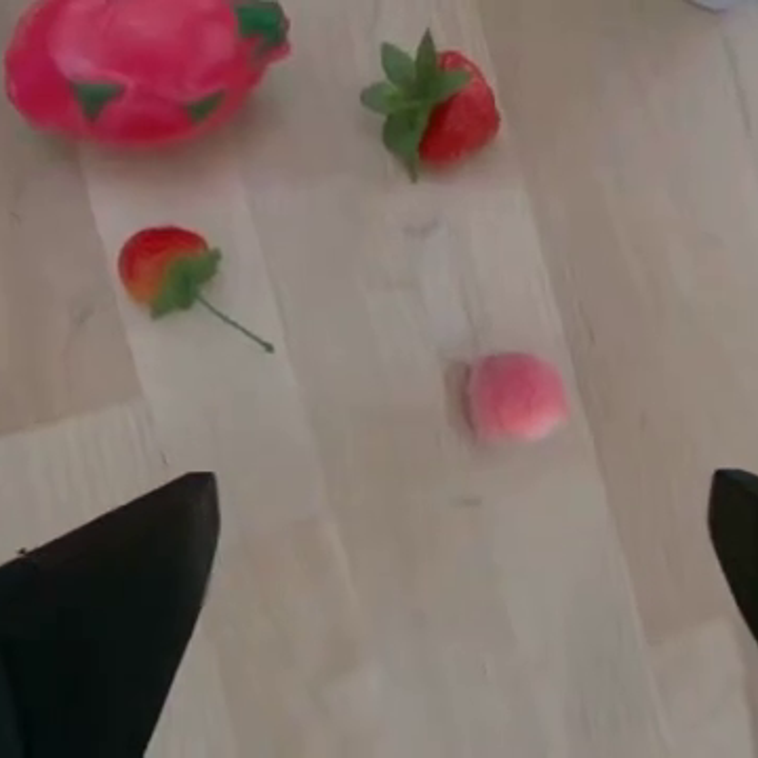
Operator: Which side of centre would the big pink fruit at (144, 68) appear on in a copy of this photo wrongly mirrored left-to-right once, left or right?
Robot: Right.
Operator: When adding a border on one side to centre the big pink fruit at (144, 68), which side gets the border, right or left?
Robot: Left.
